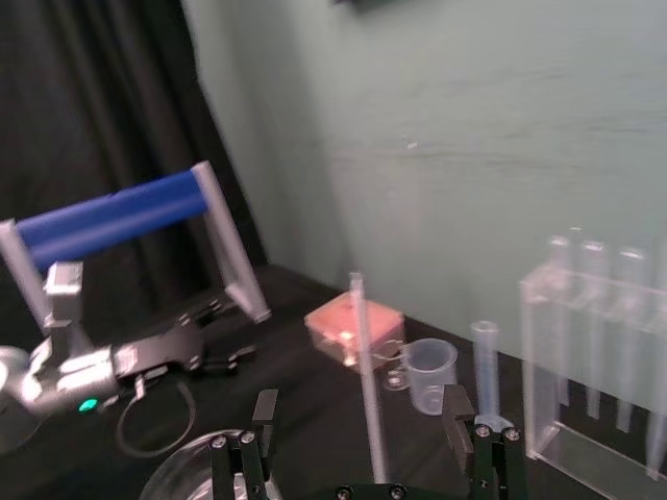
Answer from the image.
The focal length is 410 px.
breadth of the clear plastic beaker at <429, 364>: 0.052 m.
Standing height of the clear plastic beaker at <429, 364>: 0.067 m.
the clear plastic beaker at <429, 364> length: 0.083 m.
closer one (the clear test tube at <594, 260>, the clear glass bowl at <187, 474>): The clear test tube.
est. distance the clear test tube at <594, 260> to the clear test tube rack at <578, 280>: 0.026 m.
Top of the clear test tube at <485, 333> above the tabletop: 0.130 m.
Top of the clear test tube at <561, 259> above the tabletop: 0.216 m.
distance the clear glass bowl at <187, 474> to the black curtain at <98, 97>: 0.993 m.
